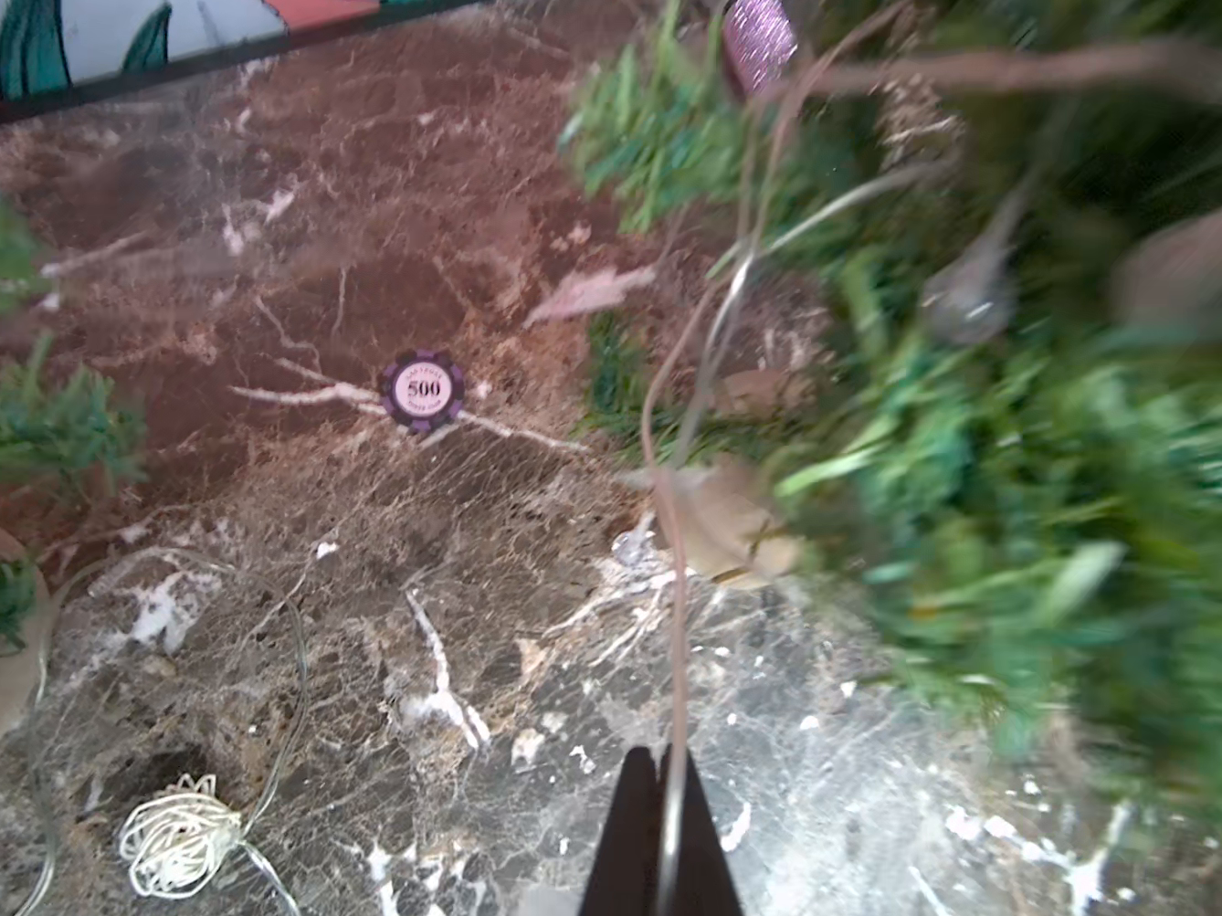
**Question:** Which sits in front relative to the camera, the woven ball light @ x=176, y=838 or the purple poker chip @ x=420, y=389? Use a full sentence.
**Answer:** Looking at the woven ball light @ x=176, y=838 and the purple poker chip @ x=420, y=389, the camera sits closer to the woven ball light.

**Question:** I need the width of the purple poker chip @ x=420, y=389. Use a full sentence.
**Answer:** For the purple poker chip @ x=420, y=389, the width is 4.2 cm.

